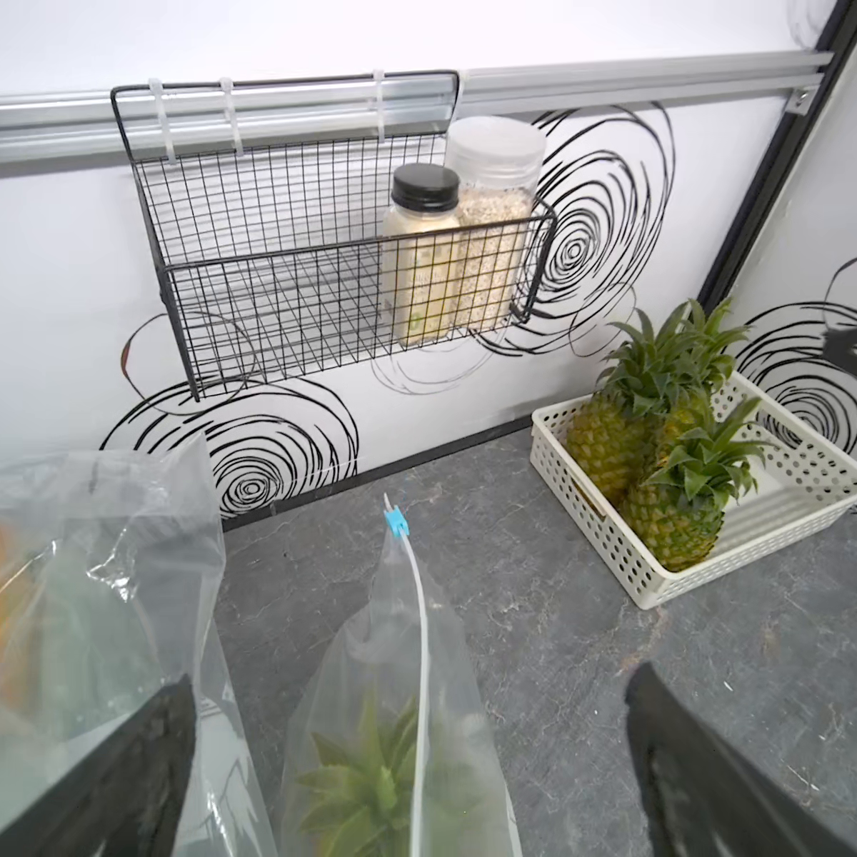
Query: How far is the bag at (394, 787) from where the fingertips are in cm?
Result: Around 19.4 centimetres, I'd say.
